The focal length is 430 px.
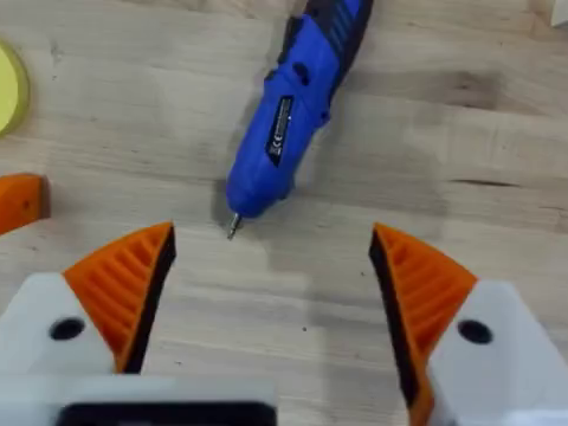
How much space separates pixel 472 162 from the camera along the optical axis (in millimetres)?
364

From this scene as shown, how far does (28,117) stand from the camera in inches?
13.75

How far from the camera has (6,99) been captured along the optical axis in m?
0.33

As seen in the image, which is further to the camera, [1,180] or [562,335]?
[562,335]

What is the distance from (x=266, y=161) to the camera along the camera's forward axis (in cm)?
31.3

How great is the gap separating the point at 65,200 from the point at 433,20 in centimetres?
33.5

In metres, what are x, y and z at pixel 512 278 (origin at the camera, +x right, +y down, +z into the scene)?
(0.195, 0.056, 0.383)

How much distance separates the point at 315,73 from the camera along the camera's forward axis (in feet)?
1.01

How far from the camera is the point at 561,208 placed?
0.37 metres

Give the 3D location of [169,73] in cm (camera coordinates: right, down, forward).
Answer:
(-9.4, -11.4, 34.9)

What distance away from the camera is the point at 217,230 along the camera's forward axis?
1.210ft

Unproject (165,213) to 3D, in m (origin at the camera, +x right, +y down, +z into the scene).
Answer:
(-0.102, 0.000, 0.366)

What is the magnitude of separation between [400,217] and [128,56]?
0.26 metres

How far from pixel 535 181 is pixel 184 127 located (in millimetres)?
294

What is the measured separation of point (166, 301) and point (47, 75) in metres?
0.21

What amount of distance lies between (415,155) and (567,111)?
124 millimetres

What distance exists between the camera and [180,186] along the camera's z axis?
36.1 centimetres

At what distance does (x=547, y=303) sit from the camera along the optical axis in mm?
388

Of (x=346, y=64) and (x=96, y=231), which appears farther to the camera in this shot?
(x=96, y=231)

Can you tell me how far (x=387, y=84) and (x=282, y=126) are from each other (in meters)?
0.10
